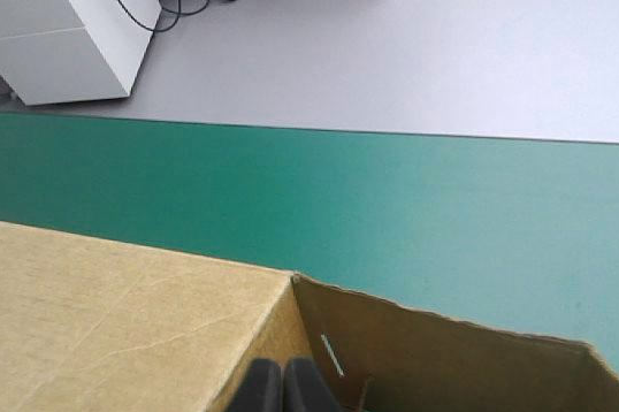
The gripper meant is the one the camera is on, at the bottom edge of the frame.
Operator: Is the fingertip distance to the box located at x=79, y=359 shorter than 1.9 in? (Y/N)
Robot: N
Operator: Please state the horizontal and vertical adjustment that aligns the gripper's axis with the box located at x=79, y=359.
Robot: left by 2.7 in and down by 1.3 in
